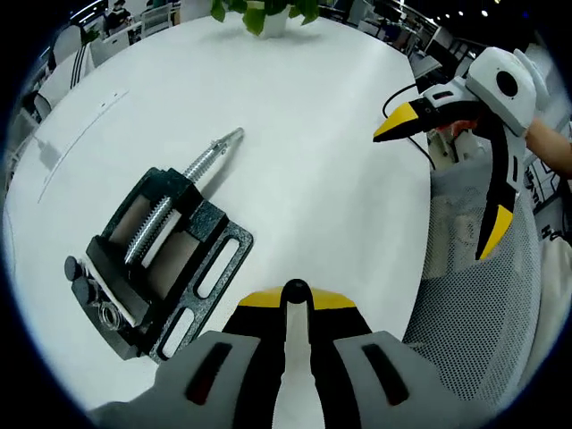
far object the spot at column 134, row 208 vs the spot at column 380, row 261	the spot at column 380, row 261
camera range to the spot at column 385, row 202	20.8 cm
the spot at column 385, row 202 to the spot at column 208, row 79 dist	33.7 cm
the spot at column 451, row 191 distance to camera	21.7 cm
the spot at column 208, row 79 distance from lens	24.7 cm
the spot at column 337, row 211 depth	18.8 cm
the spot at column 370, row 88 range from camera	34.7 cm
